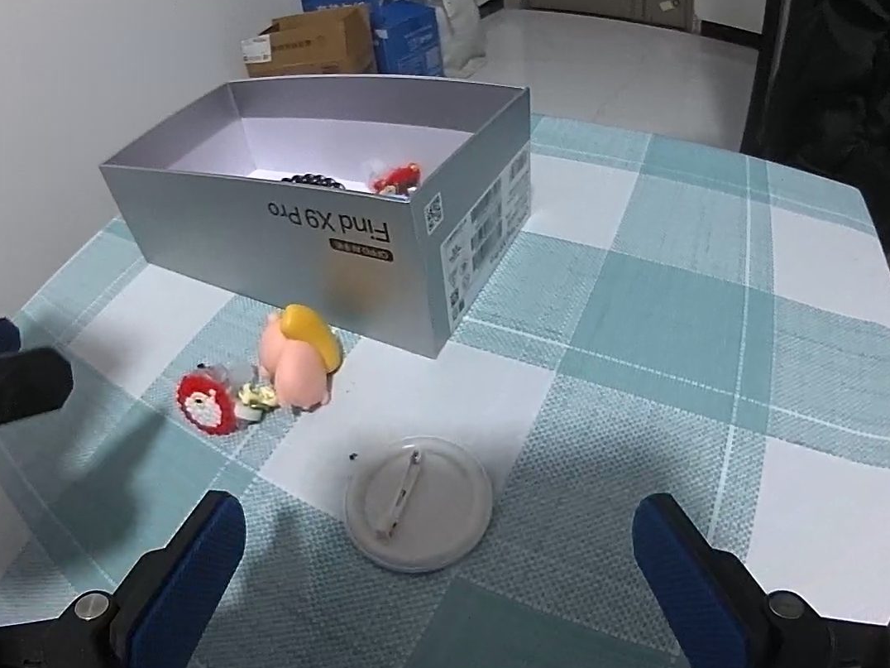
**The camera defines the axes x right, y up, z backward. What's the position of the white round disc relative to it in centimeters?**
(0.2, -4.2, -13.6)

**xyz of the small red ornament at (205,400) relative to the camera, in centimeters, axes x right, y up, z backward.**
(-7.7, -1.5, -15.4)

